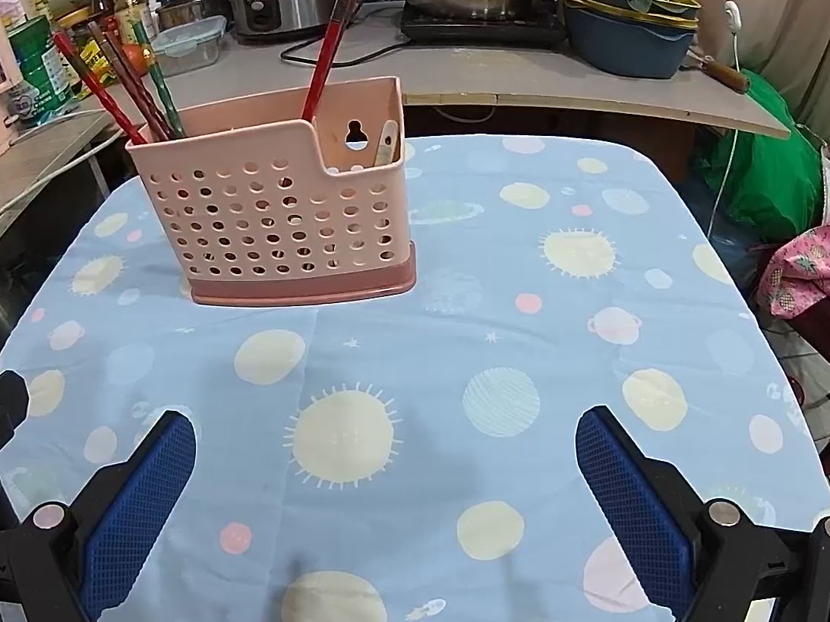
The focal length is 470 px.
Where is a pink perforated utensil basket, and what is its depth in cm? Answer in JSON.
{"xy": [275, 208], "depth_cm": 29.7}
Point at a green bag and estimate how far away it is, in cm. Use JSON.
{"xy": [772, 191], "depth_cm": 63.4}
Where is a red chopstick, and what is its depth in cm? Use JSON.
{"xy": [64, 43], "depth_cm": 22.4}
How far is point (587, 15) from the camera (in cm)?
56.8
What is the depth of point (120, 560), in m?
0.062
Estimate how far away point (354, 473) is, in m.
0.251
